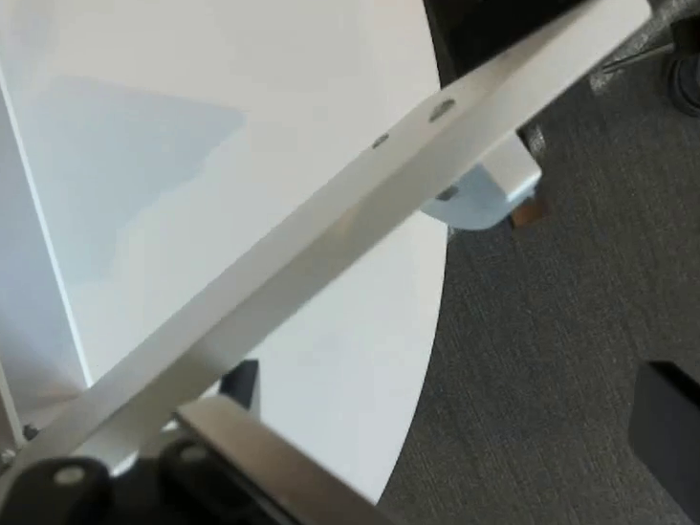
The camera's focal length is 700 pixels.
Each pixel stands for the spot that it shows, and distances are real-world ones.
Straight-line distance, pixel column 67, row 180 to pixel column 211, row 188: 9.0 cm.
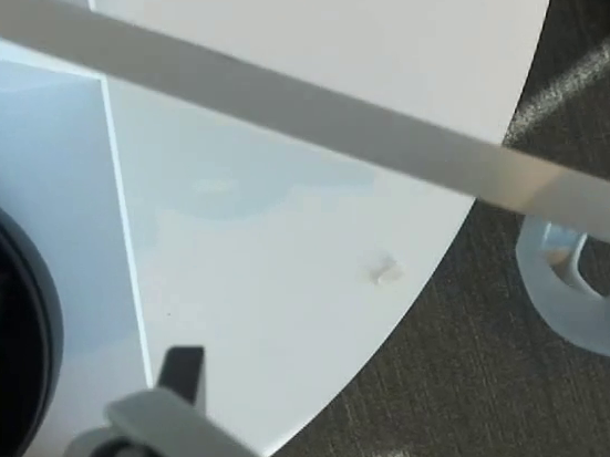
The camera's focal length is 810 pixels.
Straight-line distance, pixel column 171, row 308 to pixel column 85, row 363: 7.2 cm.
